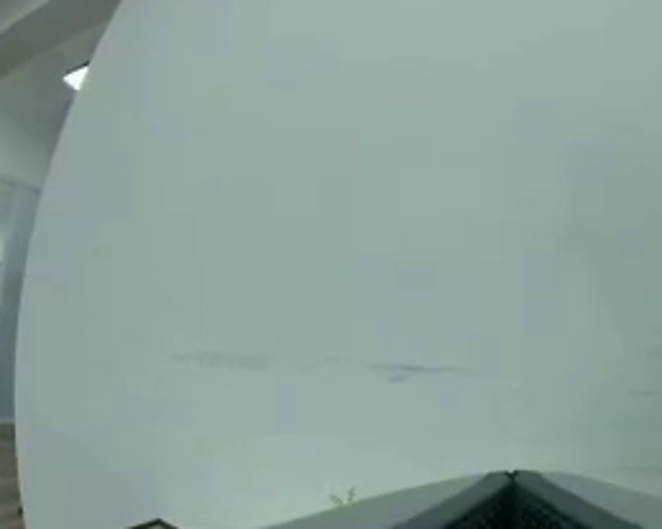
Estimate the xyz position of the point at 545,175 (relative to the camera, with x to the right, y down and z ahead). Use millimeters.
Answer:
(312, -145, 519)

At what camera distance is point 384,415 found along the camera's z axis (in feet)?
1.749

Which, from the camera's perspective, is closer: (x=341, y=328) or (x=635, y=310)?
(x=635, y=310)

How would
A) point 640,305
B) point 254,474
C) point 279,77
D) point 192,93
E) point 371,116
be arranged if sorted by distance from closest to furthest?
point 640,305
point 254,474
point 371,116
point 279,77
point 192,93

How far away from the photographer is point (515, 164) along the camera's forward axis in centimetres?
54.3

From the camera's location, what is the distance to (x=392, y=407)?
1.741 ft

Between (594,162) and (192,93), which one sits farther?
(192,93)

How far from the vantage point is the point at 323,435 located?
1.857 feet

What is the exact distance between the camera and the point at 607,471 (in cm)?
38.0

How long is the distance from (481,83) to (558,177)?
22.4cm

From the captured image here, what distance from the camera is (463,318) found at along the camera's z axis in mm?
518

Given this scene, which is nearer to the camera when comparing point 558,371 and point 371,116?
point 558,371

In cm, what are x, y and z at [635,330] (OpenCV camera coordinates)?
(40.4, 9.3, 40.9)

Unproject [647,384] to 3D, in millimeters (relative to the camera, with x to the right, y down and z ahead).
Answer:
(411, 169, 383)

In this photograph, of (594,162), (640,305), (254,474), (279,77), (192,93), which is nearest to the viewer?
(640,305)

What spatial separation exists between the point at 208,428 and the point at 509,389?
0.489 meters

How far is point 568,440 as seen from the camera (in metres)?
0.415

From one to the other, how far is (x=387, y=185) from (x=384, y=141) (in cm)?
8.1

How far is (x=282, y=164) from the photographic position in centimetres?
71.3

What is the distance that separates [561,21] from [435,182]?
419 mm

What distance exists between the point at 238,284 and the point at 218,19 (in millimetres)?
670

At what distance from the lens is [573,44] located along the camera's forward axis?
55.7cm

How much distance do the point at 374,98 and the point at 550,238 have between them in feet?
1.301
